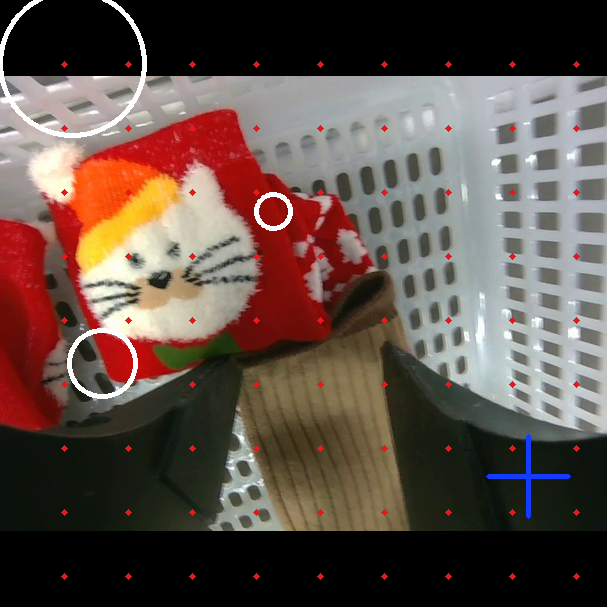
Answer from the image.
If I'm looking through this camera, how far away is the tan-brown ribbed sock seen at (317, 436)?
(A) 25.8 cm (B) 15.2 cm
B

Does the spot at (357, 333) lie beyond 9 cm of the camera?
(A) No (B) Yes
B

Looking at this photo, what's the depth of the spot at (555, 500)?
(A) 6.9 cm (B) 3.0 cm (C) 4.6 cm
C

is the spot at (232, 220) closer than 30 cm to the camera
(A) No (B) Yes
B

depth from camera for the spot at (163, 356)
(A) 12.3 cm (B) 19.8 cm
A

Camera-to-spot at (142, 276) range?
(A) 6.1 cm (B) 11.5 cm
B

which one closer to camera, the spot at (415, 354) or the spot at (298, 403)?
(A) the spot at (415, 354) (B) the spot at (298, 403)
B

